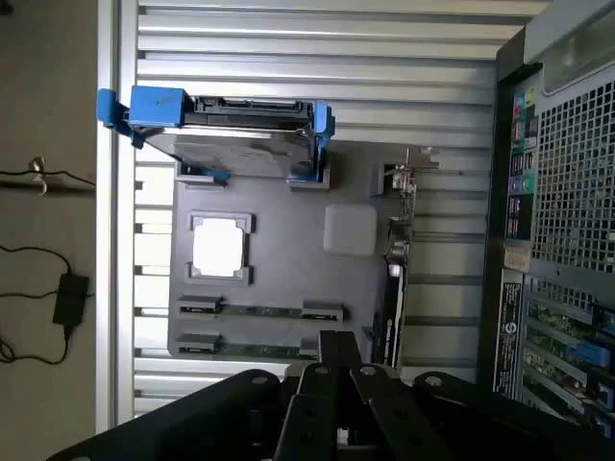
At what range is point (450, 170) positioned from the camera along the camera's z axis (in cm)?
34.5

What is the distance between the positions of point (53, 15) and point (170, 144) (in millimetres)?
1378

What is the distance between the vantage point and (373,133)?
0.346 m

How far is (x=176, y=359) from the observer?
35.9 cm

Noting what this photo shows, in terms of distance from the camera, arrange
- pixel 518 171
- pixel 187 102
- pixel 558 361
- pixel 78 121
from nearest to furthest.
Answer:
1. pixel 187 102
2. pixel 558 361
3. pixel 518 171
4. pixel 78 121

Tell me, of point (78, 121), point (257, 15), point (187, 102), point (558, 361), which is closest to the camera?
point (187, 102)

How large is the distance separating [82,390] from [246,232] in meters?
1.262

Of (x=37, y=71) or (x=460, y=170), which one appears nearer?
(x=460, y=170)

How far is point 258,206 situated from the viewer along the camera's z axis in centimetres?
34.3

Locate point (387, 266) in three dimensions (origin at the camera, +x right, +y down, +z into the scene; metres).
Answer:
(0.059, 0.023, 0.274)

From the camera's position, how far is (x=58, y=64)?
1202 mm

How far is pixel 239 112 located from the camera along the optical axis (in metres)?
0.193

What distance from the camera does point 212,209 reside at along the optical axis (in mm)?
343

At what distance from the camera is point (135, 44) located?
1.142 ft

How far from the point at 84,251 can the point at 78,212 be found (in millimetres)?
126

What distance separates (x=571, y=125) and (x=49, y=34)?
1495mm

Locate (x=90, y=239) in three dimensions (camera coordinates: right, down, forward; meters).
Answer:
(-0.701, 0.015, 1.220)

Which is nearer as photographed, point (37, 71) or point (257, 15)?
point (257, 15)

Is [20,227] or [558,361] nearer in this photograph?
[558,361]

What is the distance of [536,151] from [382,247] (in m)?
0.142

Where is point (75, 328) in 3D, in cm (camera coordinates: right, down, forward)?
(-76.5, 31.1, 123.8)

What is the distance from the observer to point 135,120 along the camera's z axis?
188mm
